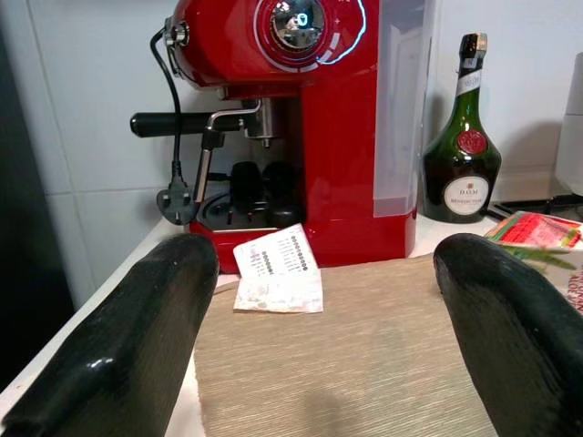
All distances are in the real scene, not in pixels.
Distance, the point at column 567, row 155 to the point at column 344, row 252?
31.6 centimetres
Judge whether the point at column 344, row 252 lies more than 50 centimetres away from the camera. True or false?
False
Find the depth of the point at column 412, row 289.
34.4 centimetres
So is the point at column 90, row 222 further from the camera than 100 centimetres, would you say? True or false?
False
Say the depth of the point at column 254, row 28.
31.8 centimetres
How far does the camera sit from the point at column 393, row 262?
39.5 centimetres
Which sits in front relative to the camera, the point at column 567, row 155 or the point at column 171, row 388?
The point at column 171, row 388
